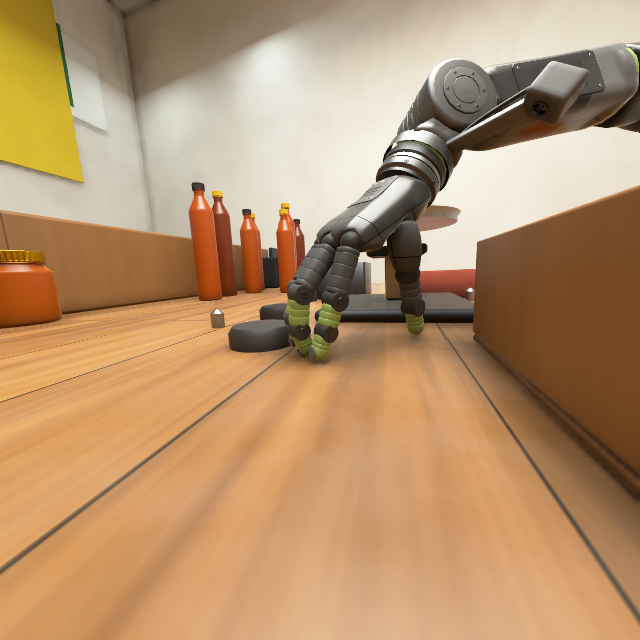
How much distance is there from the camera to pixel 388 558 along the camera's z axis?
0.068 metres

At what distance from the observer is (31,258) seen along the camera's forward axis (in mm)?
491

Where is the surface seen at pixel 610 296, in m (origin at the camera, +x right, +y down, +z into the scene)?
(0.093, -0.008, 0.089)

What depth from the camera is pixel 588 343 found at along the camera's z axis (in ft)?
0.327

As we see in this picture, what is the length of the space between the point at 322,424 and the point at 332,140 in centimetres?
185.7

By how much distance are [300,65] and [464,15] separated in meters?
0.854

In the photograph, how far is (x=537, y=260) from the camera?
13.7 cm

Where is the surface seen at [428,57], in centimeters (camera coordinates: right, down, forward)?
(55.8, -135.0, 143.2)

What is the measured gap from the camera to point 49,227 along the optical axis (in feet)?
2.021

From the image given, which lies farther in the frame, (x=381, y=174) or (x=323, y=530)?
(x=381, y=174)

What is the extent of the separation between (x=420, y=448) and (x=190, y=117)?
238.8 cm

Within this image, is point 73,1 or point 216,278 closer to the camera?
point 216,278

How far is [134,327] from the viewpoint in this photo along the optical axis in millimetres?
423

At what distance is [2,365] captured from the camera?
250 mm

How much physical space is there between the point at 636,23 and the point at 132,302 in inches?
91.35

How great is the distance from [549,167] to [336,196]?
1078 mm

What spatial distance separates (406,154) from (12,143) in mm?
1978

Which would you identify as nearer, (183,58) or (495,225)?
(495,225)

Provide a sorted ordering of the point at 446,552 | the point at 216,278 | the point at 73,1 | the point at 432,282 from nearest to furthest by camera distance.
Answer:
the point at 446,552 → the point at 432,282 → the point at 216,278 → the point at 73,1

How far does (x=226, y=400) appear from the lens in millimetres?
158

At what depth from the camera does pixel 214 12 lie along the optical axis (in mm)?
1679

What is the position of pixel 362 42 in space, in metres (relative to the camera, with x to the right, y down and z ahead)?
(0.229, -1.494, 1.499)

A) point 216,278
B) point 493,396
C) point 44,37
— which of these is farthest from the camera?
point 44,37
